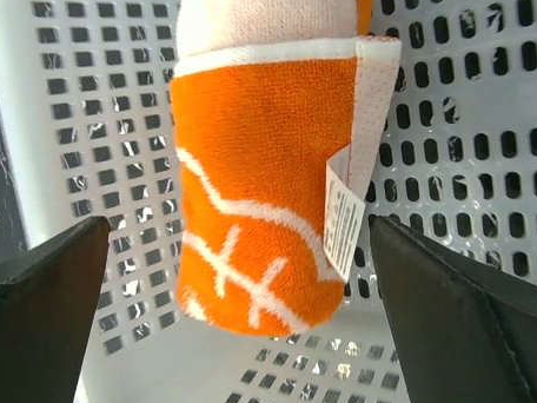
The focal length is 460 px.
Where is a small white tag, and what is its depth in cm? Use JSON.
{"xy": [345, 207], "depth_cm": 15.8}
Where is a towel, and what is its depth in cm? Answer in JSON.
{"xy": [264, 85], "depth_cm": 15.9}
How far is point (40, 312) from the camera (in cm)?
10.0
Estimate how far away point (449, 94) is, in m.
0.186
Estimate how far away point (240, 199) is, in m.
0.168
